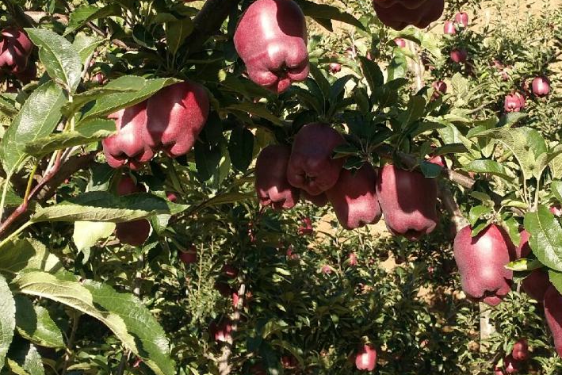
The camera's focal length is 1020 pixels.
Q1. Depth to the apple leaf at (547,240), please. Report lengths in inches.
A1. 34.3 in

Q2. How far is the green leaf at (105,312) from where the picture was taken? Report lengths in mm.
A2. 639 mm

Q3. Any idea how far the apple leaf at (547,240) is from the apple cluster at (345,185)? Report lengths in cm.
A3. 20.3 cm

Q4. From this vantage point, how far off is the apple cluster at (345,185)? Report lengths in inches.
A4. 38.5 in

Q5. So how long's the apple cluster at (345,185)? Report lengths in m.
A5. 0.175 m

